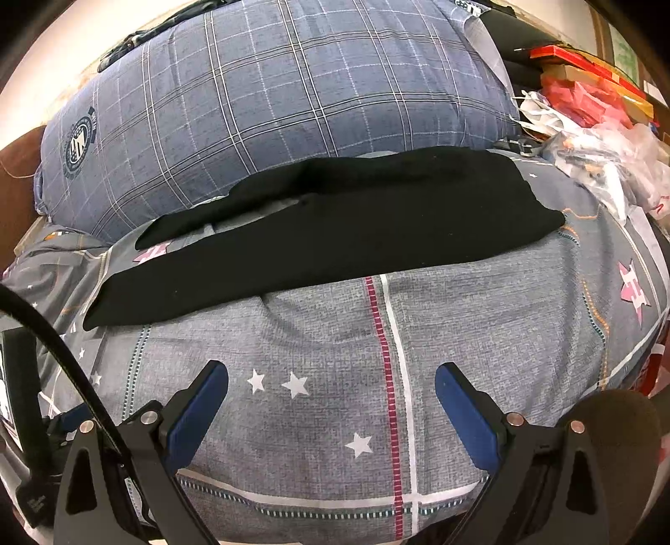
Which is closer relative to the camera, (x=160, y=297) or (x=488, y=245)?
(x=488, y=245)

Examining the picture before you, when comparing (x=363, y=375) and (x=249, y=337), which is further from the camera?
(x=249, y=337)

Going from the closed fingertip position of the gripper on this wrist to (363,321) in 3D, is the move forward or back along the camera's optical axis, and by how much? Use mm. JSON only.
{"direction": "forward", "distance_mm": 53}

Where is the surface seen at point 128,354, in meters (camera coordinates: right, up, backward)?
(-0.205, -0.068, -0.195)

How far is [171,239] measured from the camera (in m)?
0.329

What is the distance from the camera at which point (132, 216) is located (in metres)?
0.420

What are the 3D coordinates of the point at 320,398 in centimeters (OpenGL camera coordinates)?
(-0.7, -7.1, -15.4)

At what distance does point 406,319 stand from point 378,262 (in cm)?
5.4

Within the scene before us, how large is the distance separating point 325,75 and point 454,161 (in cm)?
28.9

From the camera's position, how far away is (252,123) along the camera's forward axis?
0.380 m

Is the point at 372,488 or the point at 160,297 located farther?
the point at 160,297

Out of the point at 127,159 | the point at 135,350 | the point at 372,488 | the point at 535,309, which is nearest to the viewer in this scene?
the point at 372,488

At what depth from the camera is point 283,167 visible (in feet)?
0.984

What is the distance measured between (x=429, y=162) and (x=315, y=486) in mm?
340

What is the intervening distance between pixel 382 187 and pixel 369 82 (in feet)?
0.930

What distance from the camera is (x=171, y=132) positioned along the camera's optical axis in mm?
355

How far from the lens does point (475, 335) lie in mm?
163

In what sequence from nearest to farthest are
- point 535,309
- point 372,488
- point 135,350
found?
point 372,488 < point 535,309 < point 135,350

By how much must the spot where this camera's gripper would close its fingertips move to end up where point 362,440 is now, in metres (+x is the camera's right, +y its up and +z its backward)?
(0.018, -0.057, -0.009)

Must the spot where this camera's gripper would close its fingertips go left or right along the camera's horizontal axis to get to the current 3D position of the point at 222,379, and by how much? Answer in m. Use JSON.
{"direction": "left", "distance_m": 0.049}

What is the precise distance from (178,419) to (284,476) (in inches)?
4.05

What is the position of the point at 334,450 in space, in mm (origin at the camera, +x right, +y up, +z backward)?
(2, -100, -137)

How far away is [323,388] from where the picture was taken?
157 millimetres

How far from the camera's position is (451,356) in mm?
158

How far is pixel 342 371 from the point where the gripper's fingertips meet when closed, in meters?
0.037

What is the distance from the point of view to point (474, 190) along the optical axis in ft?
0.797

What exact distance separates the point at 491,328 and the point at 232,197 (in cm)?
32.8
